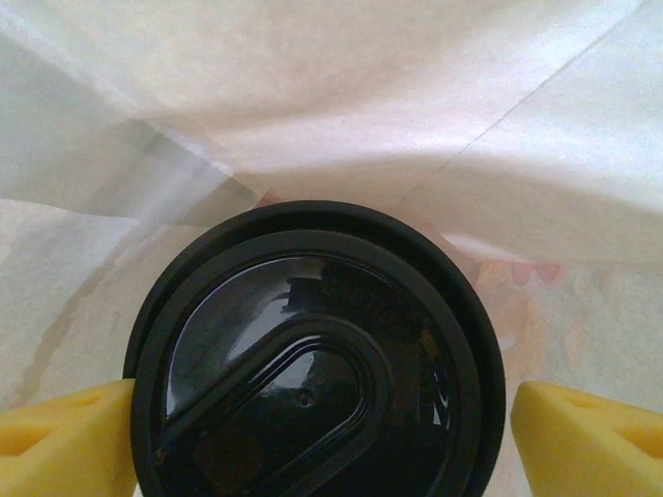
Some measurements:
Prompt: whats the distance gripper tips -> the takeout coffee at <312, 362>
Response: Right now, the takeout coffee at <312, 362> is 16 millimetres from the gripper tips.

